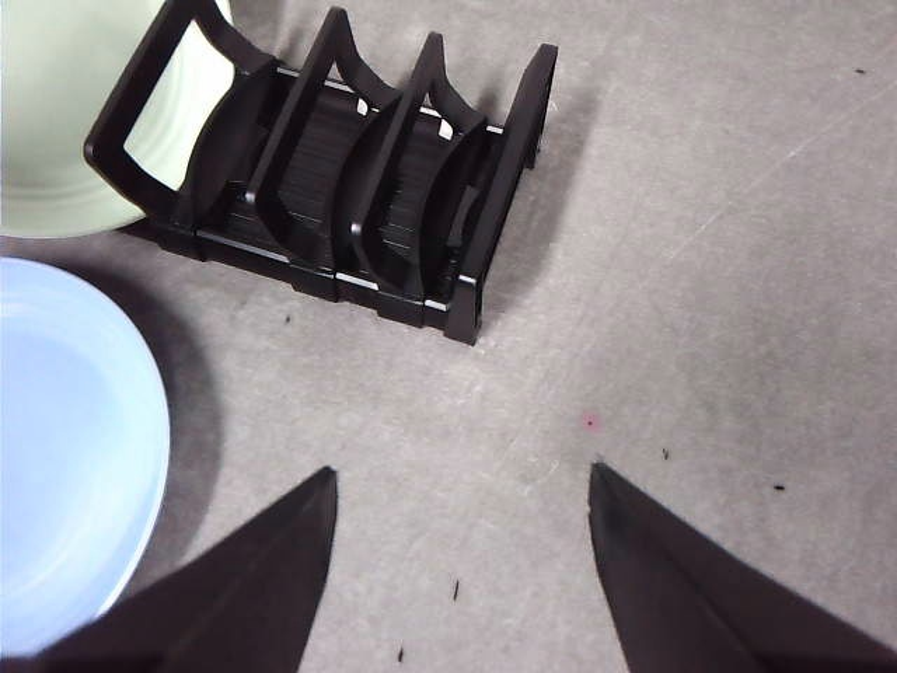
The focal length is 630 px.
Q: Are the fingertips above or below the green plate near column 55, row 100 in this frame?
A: Below
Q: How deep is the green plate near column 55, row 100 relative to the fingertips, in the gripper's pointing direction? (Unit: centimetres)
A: 24.0
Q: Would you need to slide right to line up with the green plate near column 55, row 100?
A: No
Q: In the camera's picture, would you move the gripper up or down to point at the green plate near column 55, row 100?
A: up
